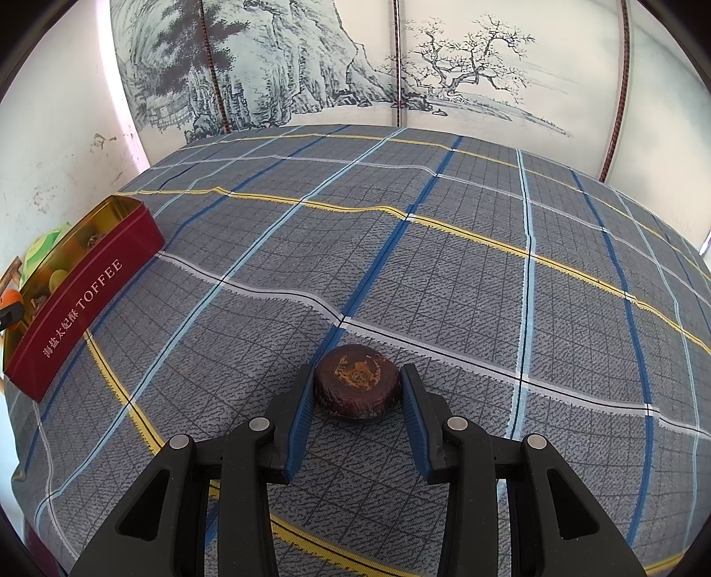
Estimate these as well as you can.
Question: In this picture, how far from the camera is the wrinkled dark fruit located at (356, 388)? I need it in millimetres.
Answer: It's roughly 108 mm from the lens.

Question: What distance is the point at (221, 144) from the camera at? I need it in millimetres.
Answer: 458 mm.

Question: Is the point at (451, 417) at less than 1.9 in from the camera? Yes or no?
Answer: no

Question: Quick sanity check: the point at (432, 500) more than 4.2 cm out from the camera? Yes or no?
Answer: yes

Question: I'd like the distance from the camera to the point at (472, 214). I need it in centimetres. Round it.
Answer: That's 22 cm.

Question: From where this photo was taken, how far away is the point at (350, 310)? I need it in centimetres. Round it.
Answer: Around 16 cm.

